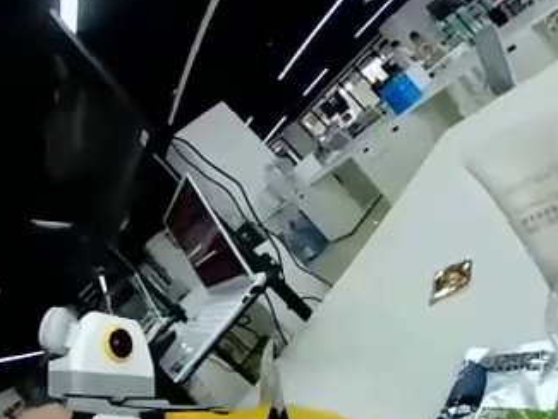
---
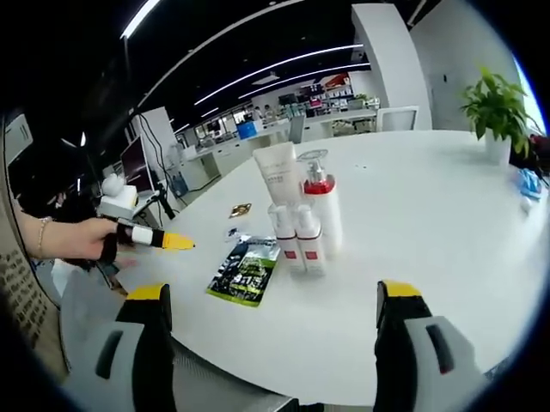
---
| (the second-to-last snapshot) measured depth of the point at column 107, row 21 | 7 feet |
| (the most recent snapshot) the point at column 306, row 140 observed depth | 7 feet |
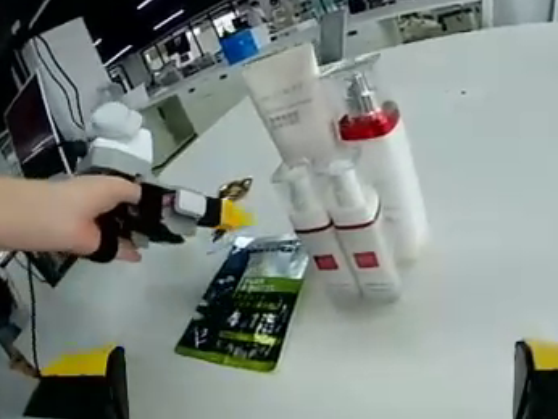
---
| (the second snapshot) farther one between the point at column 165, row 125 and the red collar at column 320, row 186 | the point at column 165, row 125 |
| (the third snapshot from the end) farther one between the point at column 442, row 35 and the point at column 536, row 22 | the point at column 442, row 35 |
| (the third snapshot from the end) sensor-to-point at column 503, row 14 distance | 12 feet |
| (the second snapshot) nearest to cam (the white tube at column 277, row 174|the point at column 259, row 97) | the white tube at column 277, row 174 |
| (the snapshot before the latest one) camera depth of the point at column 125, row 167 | 2 feet |
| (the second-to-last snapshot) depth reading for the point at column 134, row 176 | 2 feet |
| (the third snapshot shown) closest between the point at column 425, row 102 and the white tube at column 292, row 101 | the white tube at column 292, row 101 |
